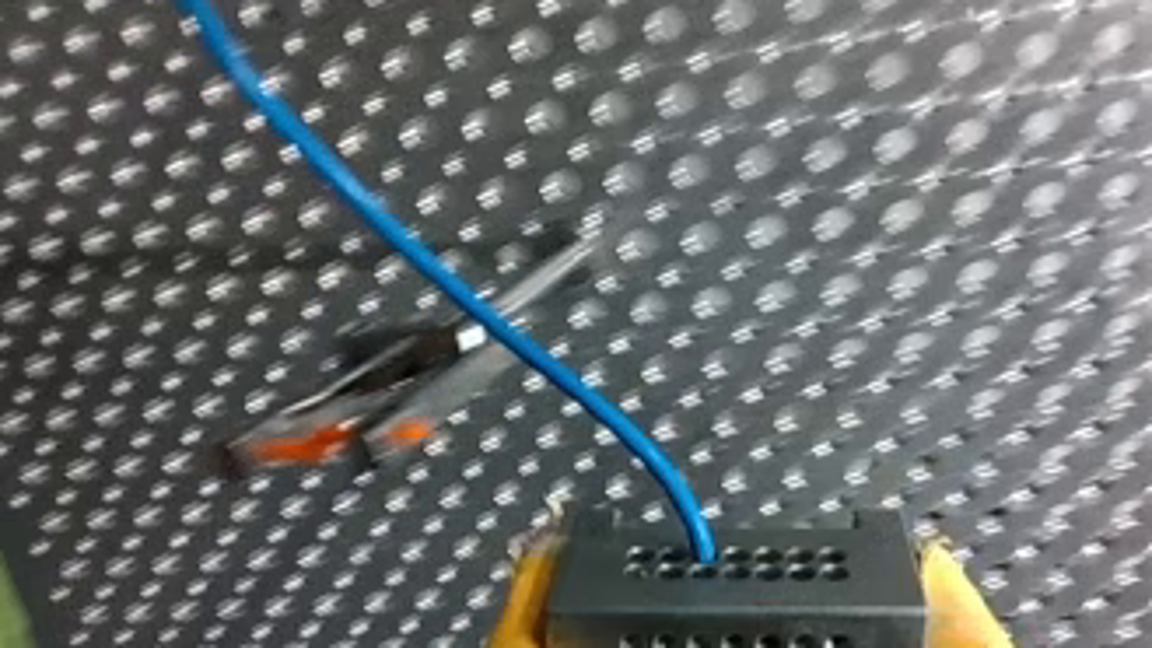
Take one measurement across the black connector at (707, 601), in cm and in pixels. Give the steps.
Physical size ≈ 4.4 cm
Edges: (544, 599), (922, 604)
Size in the image = √((922 − 544)² + (604 − 599)²) = 378 px
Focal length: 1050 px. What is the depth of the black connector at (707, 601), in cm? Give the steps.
Distance = focal length × physical size ÷ size in the image = 1050 × 4.4 ÷ 378 = 12.2 cm
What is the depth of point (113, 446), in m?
0.376
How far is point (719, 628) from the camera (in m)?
0.121
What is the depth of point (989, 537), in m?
0.339
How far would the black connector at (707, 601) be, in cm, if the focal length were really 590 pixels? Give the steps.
Distance = focal length × physical size ÷ size in the image = 590 × 4.4 ÷ 378 = 6.9 cm
